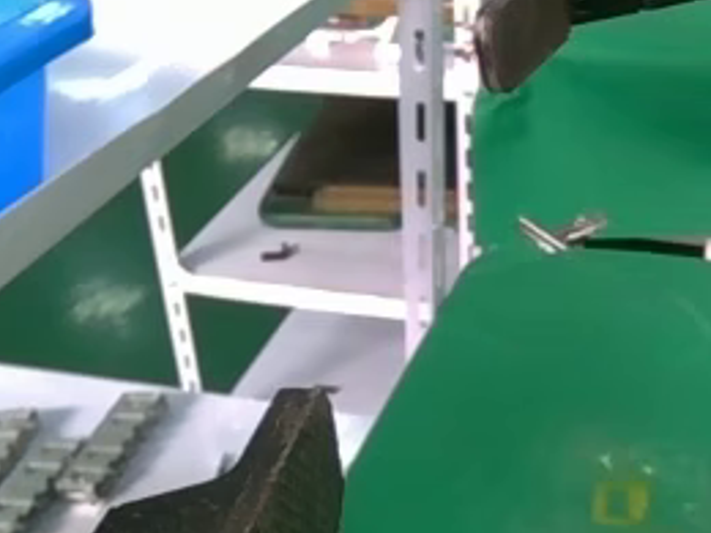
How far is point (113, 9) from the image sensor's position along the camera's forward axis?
1.814 ft

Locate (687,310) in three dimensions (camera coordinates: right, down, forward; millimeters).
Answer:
(231, 30, 806)

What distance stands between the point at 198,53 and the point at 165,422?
505mm

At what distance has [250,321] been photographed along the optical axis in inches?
85.75

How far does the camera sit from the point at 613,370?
75.8cm

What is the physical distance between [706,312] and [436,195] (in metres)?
0.206

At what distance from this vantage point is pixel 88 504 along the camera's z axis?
35.04 inches

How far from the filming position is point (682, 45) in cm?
131.8

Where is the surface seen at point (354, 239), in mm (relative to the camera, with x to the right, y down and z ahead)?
(6, -41, 1903)

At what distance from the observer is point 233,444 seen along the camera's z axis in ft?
3.079

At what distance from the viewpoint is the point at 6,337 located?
7.493 feet

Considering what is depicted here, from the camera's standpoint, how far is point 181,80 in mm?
497

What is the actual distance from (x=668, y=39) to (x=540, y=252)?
54.5cm

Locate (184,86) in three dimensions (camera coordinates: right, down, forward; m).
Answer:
(-0.062, -0.069, 0.491)

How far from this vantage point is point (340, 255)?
73.28 inches

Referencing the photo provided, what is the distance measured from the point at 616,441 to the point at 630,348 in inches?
3.71
